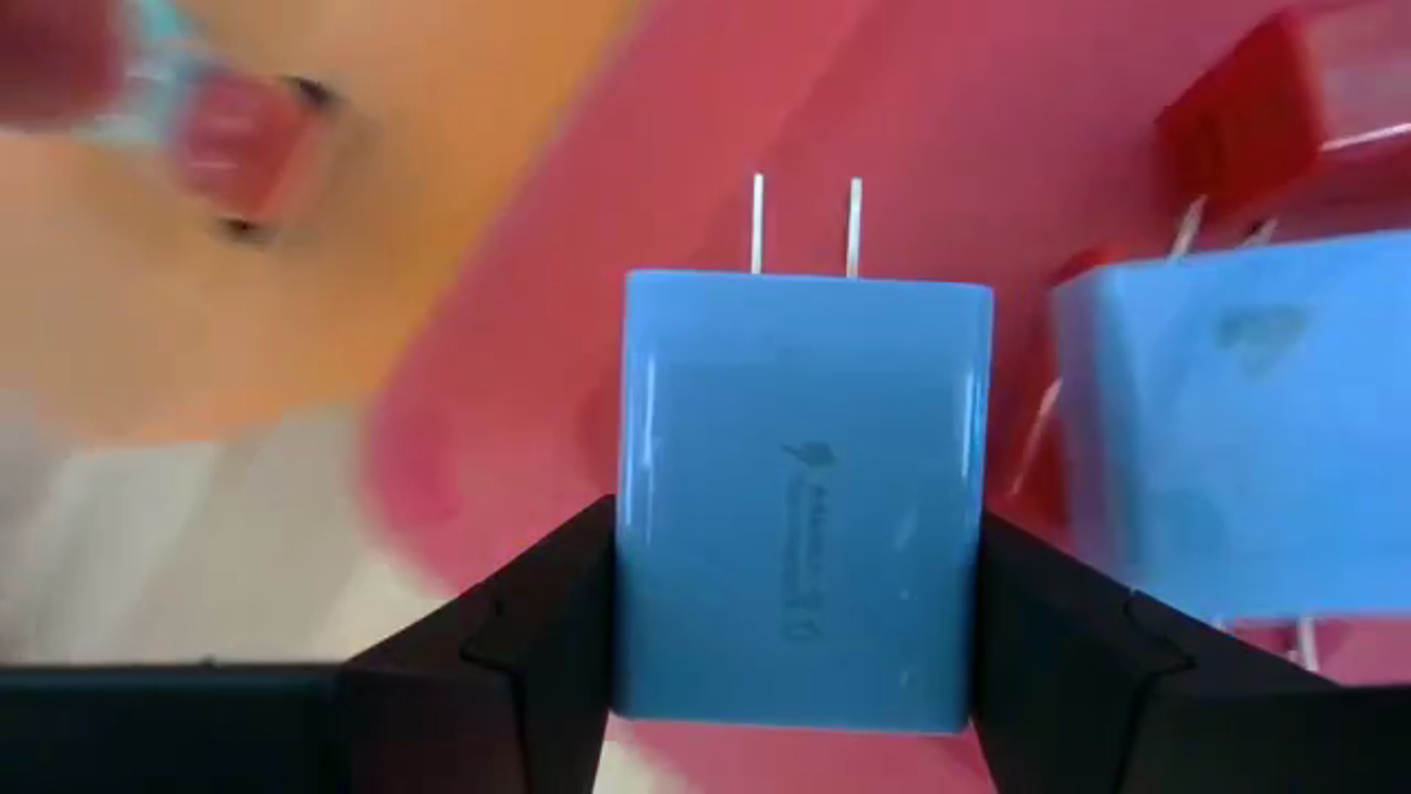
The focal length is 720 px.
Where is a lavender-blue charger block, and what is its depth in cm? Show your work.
Location: (799, 497)
Edge pixels: (789, 726), (811, 277)
Apparent size = √((811 - 789)² + (726 - 277)²) = 450 px
Actual size ≈ 5.4 cm
Depth = focal length × actual size / apparent size = 720 × 5.4 / 450 = 8.6 cm
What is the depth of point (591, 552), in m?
0.084
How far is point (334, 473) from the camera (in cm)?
18.8
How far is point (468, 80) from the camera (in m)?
0.185
